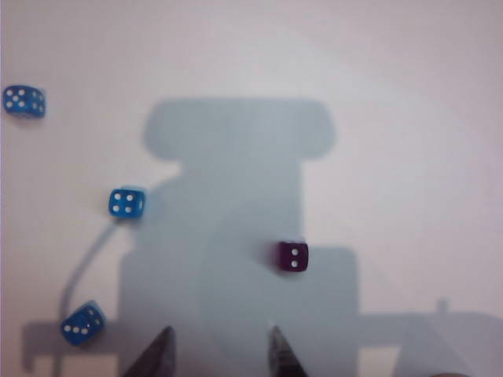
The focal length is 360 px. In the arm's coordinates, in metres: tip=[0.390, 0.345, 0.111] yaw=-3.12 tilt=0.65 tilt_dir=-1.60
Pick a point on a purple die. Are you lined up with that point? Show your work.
Purple die: at (292, 256)
Where the gripper would land, going straight down: (231, 285)
Offset right in the picture ≈ 0.025 m
Offset up in the picture ≈ 0.014 m
Picture right, in the arm's axes = (cos(yaw), sin(yaw)) = (cos(-3.12), sin(-3.12)) = (-1.000, -0.022)
Picture up, in the arm's axes = (-sin(yaw), cos(yaw)) = (0.022, -1.000)
Move = offset right · picture right + offset up · picture up = 0.025 · (-1.000, -0.022) + 0.014 · (0.022, -1.000) = (-0.025, -0.015) m
New position = tip + move = (0.390, 0.345) + (-0.025, -0.015) = (0.365, 0.330) m
Distance to move = √((-0.025)² + (-0.015)²) = 0.029 m
Lined up (within 0.02 m)? 0.029 ≥ 0.02, so no
